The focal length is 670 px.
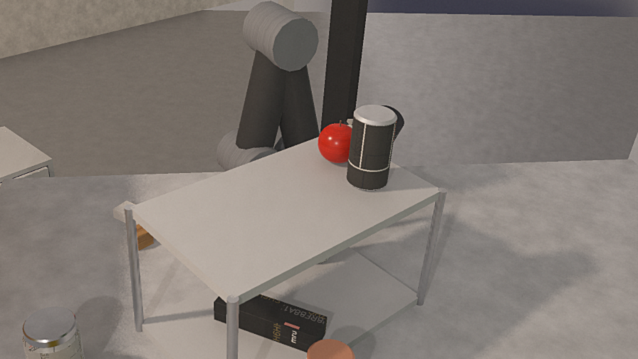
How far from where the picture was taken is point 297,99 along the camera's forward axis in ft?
4.066

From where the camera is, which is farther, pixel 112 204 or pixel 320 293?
pixel 112 204

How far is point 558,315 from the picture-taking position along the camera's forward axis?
1190 millimetres

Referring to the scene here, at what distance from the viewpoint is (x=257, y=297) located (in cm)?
108.8

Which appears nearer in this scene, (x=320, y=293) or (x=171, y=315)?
(x=171, y=315)

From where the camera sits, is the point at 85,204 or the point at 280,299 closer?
the point at 280,299

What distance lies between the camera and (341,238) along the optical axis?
934 millimetres

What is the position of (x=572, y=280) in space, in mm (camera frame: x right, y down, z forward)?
(487, 193, 1279)

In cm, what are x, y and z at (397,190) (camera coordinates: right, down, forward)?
(12.4, 1.7, 105.3)

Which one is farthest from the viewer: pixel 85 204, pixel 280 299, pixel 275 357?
pixel 85 204

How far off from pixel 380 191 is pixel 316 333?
240 millimetres

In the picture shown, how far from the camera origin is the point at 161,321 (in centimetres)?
107.9

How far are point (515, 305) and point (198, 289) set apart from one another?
1.869 ft

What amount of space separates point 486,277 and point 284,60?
21.86 inches

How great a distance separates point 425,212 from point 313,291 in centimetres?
38.2

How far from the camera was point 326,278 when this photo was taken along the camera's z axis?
1.202 metres

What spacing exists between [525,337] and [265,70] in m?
0.647

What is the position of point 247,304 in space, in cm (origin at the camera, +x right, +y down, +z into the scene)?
(-11.5, 20.1, 107.2)

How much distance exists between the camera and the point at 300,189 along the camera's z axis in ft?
3.396

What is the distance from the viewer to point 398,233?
1.364 m

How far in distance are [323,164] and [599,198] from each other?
782mm

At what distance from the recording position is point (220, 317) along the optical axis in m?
1.083

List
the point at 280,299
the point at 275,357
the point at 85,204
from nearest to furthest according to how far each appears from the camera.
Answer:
the point at 275,357 < the point at 280,299 < the point at 85,204
